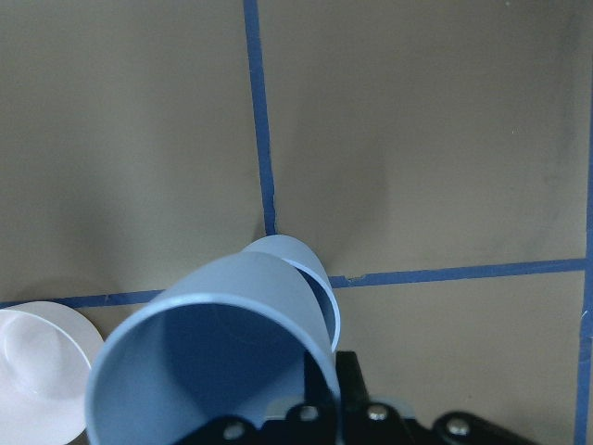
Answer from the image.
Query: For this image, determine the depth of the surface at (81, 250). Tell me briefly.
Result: The surface at (81, 250) is at a depth of 0.339m.
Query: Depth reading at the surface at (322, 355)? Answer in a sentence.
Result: Relative to the camera, the surface at (322, 355) sits at a depth of 0.128m.
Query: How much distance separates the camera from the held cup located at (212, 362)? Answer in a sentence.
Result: By my estimate, the held cup located at (212, 362) is 0.199m from the camera.
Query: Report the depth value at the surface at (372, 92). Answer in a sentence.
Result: The distance between the lens and the surface at (372, 92) is 0.306m.
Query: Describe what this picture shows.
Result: A dark gripper holds a blue cup above another blue cup, with a pale pinkish-white cup to the left, on a grey-brown surface marked with blue lines.
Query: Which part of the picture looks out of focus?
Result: The gripper and the nearest cup's rim
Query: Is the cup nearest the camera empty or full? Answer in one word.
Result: Empty
